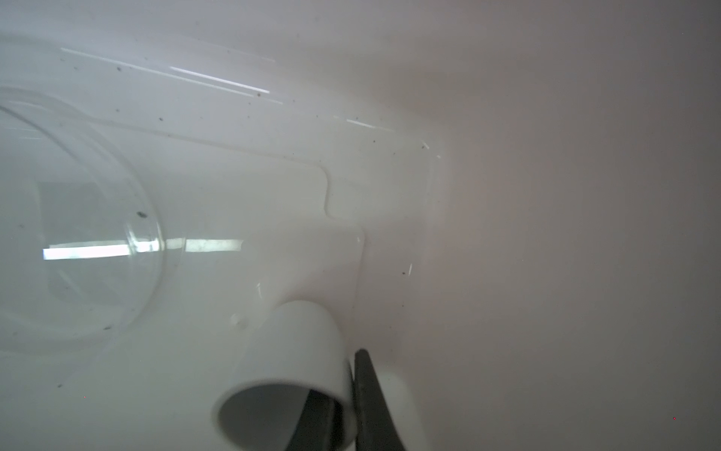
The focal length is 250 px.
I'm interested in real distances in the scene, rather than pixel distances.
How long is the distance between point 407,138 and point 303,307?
8.1cm

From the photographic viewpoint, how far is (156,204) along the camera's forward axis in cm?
9.6

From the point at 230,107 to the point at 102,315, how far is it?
0.093 m

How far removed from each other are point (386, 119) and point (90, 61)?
104mm

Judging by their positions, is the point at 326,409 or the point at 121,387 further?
the point at 121,387

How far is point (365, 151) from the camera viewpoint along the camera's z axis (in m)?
0.104

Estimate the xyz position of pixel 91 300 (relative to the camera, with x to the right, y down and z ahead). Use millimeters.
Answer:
(-99, 30, 99)

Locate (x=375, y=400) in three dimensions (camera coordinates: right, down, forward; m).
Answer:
(0.009, 0.046, 0.068)

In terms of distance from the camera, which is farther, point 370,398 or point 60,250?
point 60,250

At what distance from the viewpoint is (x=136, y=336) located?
0.343 feet

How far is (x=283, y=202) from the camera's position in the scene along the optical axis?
0.103 m

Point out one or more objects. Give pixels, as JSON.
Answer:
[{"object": "white cup", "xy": [289, 351]}]

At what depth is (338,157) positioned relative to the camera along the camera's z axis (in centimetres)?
10.2

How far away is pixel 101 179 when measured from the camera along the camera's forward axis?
91mm

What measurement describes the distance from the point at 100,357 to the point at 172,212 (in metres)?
0.066

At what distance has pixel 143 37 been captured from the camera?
83 mm

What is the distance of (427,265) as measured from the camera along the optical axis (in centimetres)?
12.1

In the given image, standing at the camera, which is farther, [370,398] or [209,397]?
[209,397]
